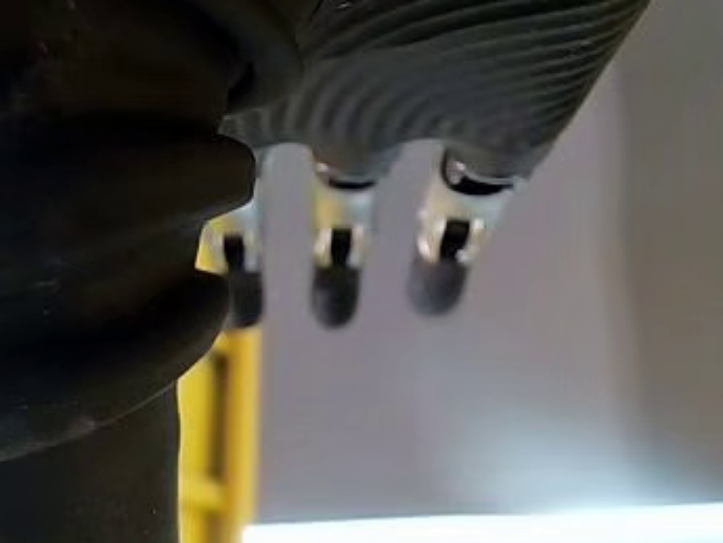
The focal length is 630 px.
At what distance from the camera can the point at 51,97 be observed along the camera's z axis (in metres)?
0.055

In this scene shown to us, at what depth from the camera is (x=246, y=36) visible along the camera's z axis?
0.221ft

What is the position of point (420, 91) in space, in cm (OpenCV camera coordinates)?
(0.8, -2.5, 9.9)

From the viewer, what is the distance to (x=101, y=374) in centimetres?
6.1

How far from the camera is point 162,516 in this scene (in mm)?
80

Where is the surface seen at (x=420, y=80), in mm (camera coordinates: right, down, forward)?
(7, -26, 97)

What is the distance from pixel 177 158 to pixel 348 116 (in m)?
0.043

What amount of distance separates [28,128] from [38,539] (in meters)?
0.047

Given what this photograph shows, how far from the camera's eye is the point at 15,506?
0.063 metres

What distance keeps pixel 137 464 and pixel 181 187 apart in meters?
0.035

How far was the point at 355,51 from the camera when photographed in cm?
8.8

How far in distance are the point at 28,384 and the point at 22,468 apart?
1.3 centimetres

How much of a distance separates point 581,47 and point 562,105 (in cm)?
1.5

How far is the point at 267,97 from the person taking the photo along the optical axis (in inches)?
2.93

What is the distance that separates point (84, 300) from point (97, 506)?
0.028 m

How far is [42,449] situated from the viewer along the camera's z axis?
6.3 centimetres

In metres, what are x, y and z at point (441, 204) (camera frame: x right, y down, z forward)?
(0.019, -0.015, 0.166)

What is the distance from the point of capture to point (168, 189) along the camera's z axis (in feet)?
0.206
